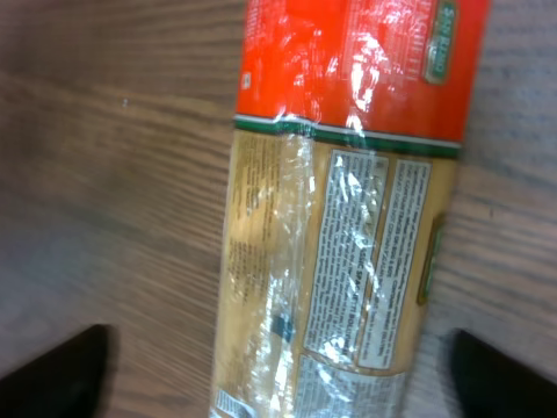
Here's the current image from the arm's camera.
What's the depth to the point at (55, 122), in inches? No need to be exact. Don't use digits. Nine inches.
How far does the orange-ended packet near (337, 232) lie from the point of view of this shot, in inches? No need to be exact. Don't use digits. Five inches.
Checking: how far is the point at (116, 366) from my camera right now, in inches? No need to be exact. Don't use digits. Nine inches.
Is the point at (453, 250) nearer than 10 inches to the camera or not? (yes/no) Yes.
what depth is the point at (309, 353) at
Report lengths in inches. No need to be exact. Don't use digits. Five inches.
